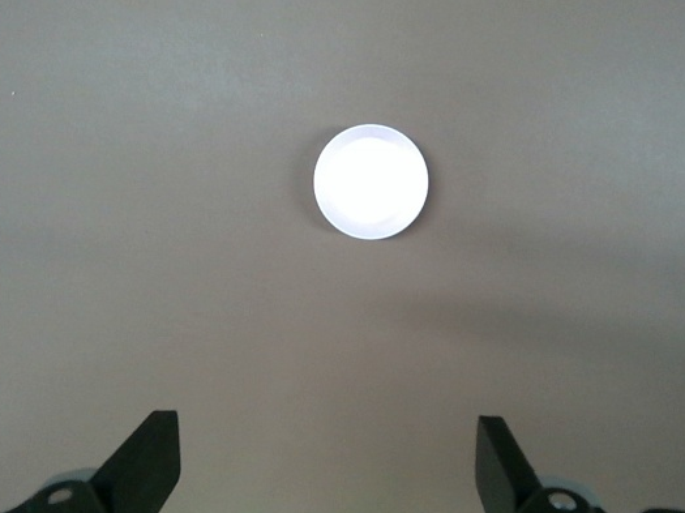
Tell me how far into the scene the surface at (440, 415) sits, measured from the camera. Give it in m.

~0.626 metres

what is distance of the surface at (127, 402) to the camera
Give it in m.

~0.646 metres

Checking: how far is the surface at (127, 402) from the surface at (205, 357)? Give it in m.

~0.122 metres

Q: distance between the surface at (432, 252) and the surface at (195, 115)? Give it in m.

~0.309 metres

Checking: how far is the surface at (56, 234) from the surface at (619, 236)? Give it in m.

~0.655 metres

